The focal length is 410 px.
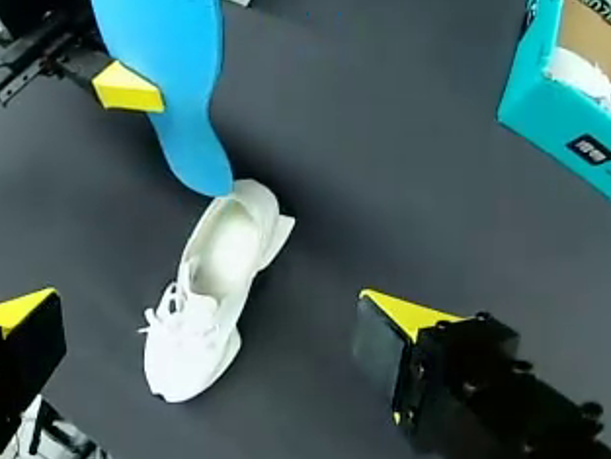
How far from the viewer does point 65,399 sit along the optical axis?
510 mm

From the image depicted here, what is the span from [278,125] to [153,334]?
0.993 feet

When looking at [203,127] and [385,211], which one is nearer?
[203,127]

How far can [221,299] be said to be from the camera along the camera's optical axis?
16.49 inches

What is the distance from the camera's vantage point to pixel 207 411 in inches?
19.71

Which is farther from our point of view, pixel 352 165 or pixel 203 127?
pixel 352 165

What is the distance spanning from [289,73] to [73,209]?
367 millimetres

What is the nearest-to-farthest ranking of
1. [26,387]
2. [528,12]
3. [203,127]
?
[26,387], [203,127], [528,12]

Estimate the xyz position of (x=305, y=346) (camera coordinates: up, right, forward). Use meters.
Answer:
(-0.146, 0.005, 0.501)

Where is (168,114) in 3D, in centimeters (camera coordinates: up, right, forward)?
(6.9, -8.2, 23.0)

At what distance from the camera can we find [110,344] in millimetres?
511

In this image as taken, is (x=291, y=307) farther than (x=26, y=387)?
Yes

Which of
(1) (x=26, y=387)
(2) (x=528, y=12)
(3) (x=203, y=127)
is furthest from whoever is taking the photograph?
(2) (x=528, y=12)

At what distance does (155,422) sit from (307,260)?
308 mm

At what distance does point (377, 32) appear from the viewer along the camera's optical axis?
0.516 m

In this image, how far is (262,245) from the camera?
430 millimetres

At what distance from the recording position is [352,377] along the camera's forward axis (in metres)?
0.495

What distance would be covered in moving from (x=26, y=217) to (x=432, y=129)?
60.5 centimetres

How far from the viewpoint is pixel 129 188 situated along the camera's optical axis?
0.522m

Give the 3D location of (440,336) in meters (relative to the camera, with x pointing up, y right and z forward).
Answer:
(-0.026, 0.033, 0.093)

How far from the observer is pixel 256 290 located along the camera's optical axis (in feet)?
1.666

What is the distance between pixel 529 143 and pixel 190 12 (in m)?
0.506

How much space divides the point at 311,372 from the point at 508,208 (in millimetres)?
323
